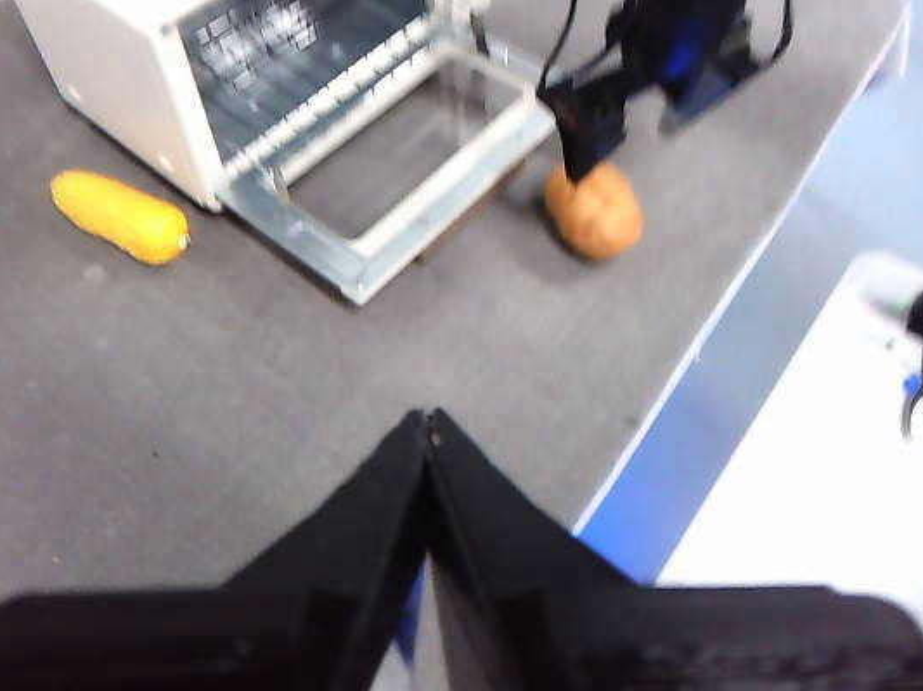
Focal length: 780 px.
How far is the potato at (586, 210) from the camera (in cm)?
61.2
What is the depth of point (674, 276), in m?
0.624
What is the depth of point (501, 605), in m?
0.069
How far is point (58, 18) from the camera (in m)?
0.574
